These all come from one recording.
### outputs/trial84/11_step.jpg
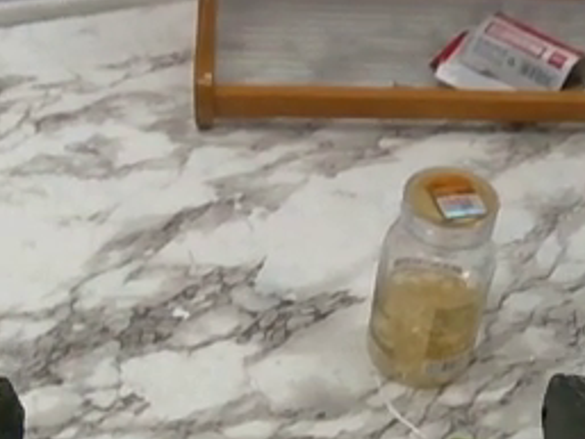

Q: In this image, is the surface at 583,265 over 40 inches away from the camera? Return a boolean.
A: False
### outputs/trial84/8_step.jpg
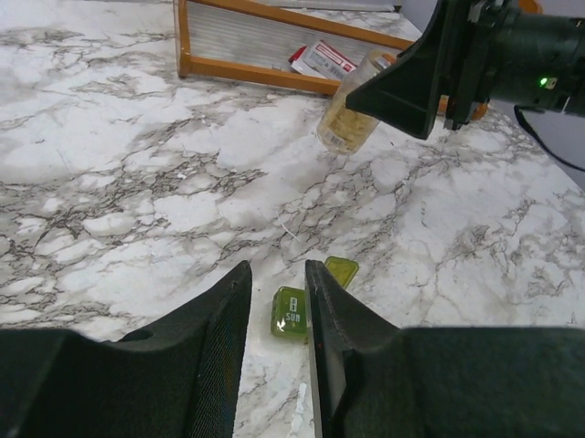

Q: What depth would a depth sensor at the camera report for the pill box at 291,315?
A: Estimated at 11 inches.
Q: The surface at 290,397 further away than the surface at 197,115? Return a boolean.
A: False
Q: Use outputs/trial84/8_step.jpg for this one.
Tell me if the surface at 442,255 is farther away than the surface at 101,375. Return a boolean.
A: True
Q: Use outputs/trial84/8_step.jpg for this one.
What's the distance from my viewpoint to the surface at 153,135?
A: Looks like 15 inches.
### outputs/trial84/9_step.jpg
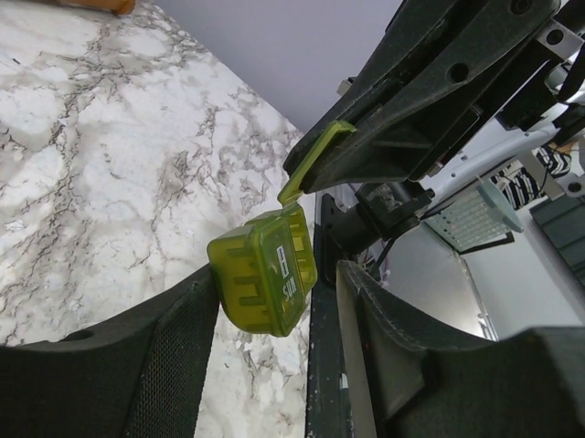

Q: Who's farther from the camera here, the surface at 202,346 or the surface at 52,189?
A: I think the surface at 52,189.
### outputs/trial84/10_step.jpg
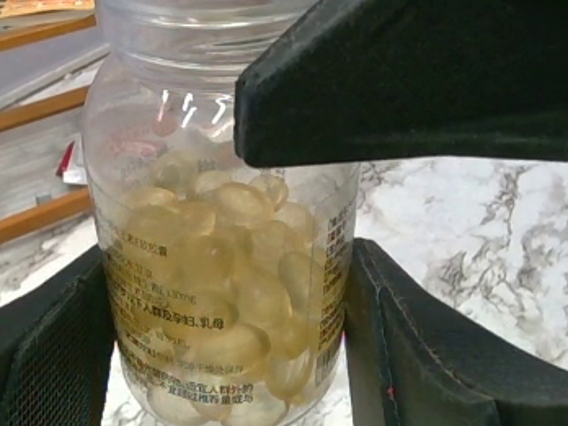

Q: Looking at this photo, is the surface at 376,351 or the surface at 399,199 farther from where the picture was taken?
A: The surface at 399,199 is further away.
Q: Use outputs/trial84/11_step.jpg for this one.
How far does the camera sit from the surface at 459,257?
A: Roughly 14 inches from the viewpoint.
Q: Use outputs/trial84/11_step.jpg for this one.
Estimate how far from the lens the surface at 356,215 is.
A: 20 inches.
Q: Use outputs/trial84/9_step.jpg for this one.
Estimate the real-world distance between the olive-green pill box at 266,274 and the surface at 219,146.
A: Just about 15 inches.
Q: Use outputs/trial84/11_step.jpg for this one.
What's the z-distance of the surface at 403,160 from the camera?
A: Maybe 21 inches.
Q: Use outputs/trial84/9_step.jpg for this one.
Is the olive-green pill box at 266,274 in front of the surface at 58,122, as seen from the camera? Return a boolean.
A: True
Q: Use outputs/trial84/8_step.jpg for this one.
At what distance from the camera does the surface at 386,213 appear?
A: Roughly 17 inches from the viewpoint.
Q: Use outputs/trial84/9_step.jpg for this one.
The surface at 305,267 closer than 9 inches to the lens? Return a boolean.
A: True
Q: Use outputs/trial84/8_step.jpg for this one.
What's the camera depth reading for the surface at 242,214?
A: Close to 14 inches.
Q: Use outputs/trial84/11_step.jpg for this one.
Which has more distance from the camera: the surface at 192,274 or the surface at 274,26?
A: The surface at 274,26 is the more distant one.
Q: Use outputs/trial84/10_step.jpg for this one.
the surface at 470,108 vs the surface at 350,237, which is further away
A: Looks like the surface at 350,237.
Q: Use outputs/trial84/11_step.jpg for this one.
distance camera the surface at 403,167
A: It's about 21 inches away.
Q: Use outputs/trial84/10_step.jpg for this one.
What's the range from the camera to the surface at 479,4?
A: That's 3 inches.
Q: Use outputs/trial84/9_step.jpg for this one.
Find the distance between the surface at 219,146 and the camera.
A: Somewhere near 19 inches.
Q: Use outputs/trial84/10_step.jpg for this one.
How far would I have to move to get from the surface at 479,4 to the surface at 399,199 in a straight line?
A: Around 20 inches, point to point.
